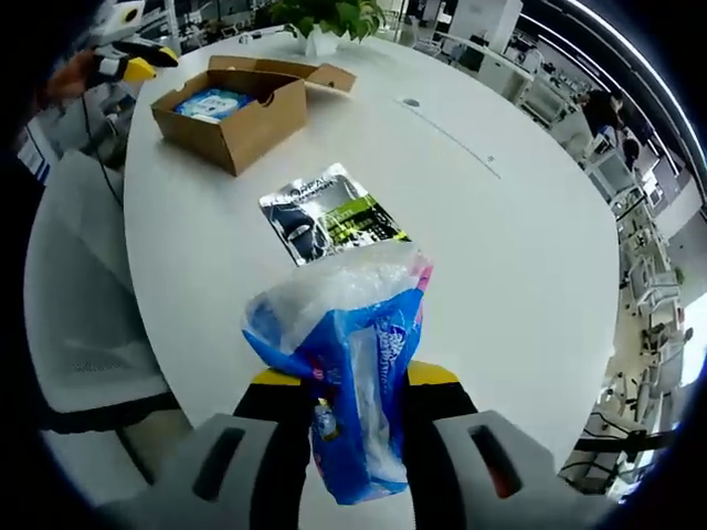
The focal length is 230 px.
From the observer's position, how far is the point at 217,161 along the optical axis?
27.5cm

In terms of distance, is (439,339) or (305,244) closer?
(439,339)

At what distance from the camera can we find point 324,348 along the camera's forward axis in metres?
0.077

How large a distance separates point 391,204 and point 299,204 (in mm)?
111

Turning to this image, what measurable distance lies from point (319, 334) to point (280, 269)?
165 mm

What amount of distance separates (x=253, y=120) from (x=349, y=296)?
274 millimetres

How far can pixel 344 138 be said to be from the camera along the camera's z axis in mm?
326

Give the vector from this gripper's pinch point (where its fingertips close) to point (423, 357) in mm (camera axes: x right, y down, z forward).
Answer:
(56, 39, 79)

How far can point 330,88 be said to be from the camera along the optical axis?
0.409 m

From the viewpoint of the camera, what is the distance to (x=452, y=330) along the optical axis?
220 millimetres

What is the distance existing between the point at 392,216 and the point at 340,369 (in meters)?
0.222

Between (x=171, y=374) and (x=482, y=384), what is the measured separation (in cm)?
33.1

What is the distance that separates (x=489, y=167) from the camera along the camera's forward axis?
348mm

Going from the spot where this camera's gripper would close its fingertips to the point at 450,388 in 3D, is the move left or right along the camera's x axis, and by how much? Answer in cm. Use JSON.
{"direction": "right", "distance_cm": 2.5}

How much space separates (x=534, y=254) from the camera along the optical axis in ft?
0.910

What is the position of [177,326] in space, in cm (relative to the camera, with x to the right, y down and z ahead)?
(-18.9, 7.0, 18.8)

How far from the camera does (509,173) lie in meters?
0.352

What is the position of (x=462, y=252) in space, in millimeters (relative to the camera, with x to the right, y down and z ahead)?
(131, -10, 261)

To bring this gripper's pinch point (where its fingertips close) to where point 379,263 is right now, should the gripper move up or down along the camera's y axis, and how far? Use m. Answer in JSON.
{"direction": "up", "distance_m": 0.054}

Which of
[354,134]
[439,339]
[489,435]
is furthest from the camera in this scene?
[354,134]

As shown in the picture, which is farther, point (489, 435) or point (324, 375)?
point (324, 375)

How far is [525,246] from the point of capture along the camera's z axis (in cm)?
28.0

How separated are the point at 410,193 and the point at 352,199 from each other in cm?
7.9

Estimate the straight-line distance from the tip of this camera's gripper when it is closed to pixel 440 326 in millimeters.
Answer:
122

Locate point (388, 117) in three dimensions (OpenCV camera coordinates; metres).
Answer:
(0.063, -0.266, 0.370)

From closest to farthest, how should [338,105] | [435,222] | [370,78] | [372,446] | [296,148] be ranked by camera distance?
[372,446] < [435,222] < [296,148] < [338,105] < [370,78]

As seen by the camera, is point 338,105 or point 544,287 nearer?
point 544,287
